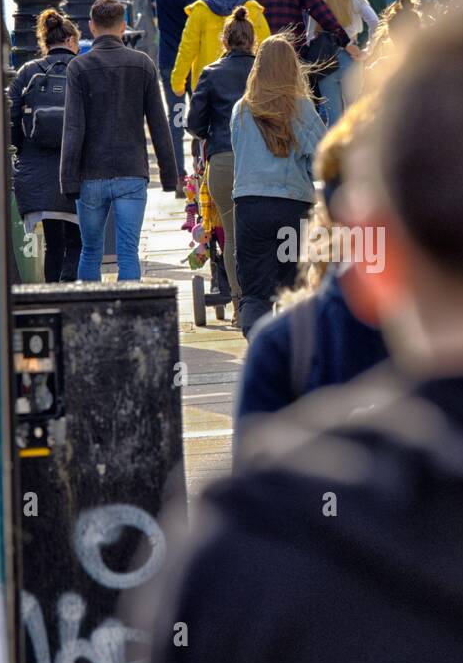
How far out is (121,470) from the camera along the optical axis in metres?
5.80

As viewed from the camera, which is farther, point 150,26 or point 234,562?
point 150,26

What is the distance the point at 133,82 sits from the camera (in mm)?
13231

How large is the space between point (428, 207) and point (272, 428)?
0.92ft

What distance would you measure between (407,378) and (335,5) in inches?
572

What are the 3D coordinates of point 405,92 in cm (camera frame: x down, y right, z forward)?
(-18, 13, 187)

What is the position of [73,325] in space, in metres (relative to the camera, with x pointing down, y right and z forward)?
(-0.02, -0.37, 5.76)

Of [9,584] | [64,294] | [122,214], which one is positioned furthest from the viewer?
[122,214]

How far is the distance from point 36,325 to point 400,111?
3684 mm

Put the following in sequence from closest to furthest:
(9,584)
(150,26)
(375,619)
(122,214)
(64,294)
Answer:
(375,619) < (9,584) < (64,294) < (122,214) < (150,26)

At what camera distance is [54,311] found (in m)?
5.57

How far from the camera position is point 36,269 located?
44.2 ft

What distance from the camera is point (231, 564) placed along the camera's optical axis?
170 cm

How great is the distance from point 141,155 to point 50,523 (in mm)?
7785

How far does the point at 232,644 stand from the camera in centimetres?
171

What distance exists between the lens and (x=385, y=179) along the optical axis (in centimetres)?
185

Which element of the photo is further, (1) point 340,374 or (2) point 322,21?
(2) point 322,21

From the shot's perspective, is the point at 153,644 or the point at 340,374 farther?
the point at 340,374

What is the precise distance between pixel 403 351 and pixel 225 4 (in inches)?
546

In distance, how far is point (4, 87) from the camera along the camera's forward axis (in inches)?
138

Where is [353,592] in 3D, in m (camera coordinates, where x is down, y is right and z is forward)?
(0.18, 0.08, 1.69)

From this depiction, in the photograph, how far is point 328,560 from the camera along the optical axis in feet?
5.54

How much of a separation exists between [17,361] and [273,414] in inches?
62.2
